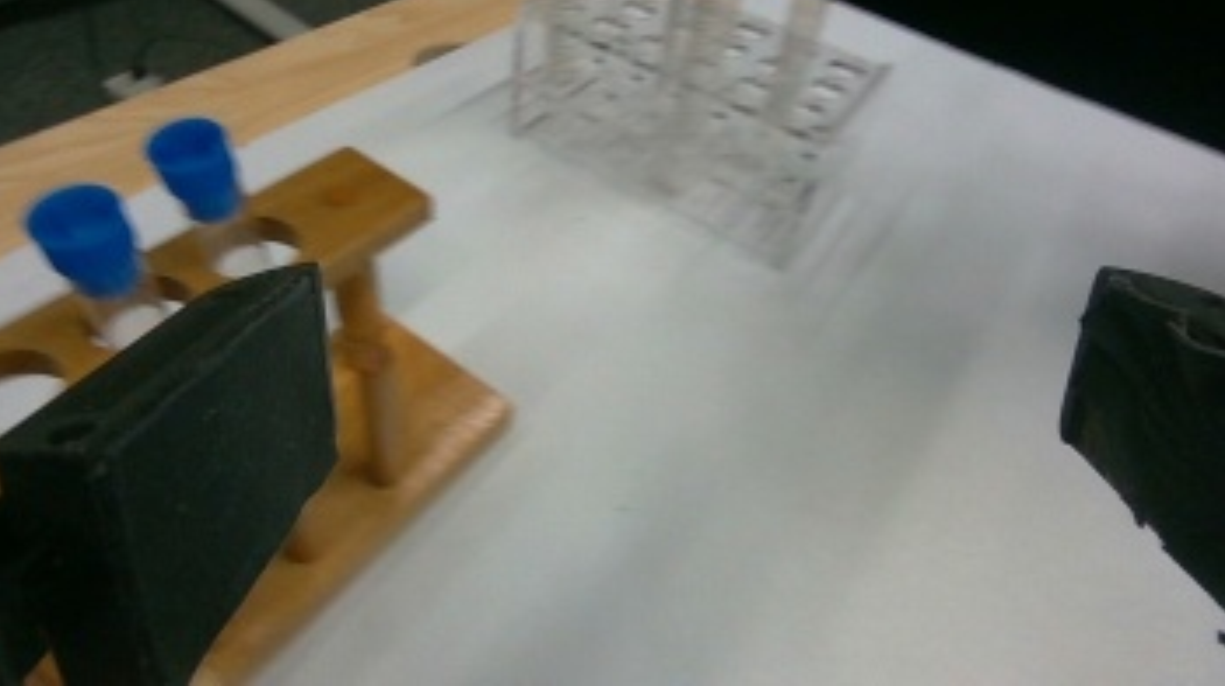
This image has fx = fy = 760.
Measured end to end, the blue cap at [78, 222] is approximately 2.2 cm.
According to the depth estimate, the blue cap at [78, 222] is 14.2 cm from the camera.
